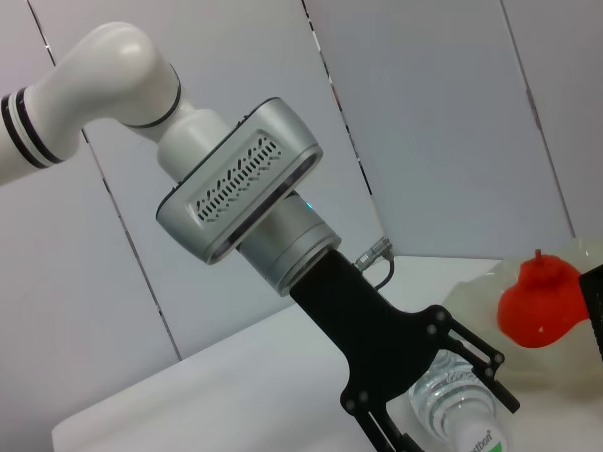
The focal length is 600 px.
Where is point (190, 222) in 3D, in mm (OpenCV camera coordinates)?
(-68, -2, 370)

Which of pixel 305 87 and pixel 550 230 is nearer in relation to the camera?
pixel 550 230

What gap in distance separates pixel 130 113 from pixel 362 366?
0.231 meters

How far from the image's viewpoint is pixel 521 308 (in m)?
0.536

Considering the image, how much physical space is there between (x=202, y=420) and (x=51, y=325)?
0.337 m

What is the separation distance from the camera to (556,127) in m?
0.668

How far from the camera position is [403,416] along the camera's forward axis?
52.0 centimetres

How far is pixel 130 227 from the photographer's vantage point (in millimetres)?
931

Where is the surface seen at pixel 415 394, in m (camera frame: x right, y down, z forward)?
(0.087, 0.129, 0.463)

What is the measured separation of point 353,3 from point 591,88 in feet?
1.387

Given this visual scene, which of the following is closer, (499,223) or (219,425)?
(219,425)

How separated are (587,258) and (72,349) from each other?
70.1 cm

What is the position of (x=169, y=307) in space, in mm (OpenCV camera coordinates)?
(-206, 127, 951)

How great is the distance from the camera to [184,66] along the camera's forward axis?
0.963 m

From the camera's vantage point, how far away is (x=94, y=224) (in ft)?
2.995

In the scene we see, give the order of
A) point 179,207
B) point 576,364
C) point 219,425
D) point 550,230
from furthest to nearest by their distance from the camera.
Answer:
point 550,230 → point 219,425 → point 576,364 → point 179,207

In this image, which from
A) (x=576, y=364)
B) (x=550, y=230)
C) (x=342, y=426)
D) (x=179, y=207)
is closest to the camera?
(x=179, y=207)

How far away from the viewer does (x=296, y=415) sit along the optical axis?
0.600 m

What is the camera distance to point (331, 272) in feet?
1.306

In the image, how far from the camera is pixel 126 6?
3.051 feet

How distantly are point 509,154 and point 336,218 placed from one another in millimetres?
375

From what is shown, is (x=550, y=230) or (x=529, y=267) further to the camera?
(x=550, y=230)

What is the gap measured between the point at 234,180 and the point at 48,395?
66.6 centimetres
